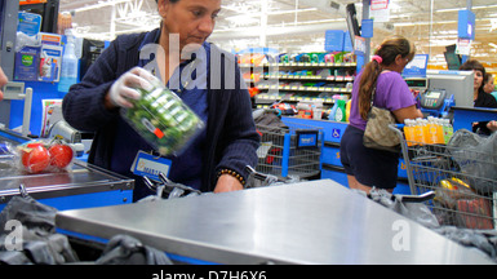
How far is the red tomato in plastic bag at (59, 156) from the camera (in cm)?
152.0
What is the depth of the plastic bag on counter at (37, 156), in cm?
149.4
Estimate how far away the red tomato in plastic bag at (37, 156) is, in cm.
145.9
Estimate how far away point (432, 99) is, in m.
4.639
